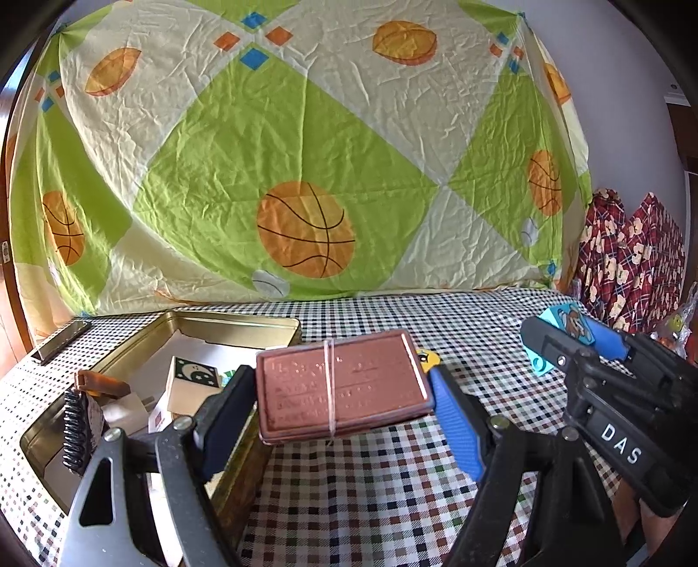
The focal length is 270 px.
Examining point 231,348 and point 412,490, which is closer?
point 412,490

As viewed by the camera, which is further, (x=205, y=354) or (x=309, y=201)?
(x=309, y=201)

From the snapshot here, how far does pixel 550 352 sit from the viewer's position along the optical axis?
0.101m

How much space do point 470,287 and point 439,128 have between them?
1.030 ft

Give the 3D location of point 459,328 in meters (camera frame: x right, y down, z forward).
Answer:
(0.179, 0.046, 0.373)

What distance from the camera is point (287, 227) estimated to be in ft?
1.294

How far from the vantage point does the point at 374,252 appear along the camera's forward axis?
43.6 cm

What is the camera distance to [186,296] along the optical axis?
430mm

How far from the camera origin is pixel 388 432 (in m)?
0.202

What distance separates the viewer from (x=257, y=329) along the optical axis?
12.02 inches

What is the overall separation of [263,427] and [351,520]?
0.101 metres

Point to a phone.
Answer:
(60, 340)

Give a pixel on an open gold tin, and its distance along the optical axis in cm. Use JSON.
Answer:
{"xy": [244, 325], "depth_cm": 30.7}

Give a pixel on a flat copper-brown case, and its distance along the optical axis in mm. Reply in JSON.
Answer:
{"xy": [349, 380], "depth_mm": 105}

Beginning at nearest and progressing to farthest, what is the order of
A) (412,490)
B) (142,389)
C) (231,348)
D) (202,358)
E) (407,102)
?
1. (412,490)
2. (142,389)
3. (202,358)
4. (231,348)
5. (407,102)

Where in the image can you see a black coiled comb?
[73,432]

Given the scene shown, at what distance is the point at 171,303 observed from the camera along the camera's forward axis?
1.398 feet

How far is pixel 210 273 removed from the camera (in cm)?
41.9

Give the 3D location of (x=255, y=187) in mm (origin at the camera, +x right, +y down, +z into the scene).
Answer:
(-129, -167, 362)

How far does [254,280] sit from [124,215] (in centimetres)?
28.2

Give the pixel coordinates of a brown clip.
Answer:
(95,384)

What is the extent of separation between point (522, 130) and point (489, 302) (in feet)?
1.281
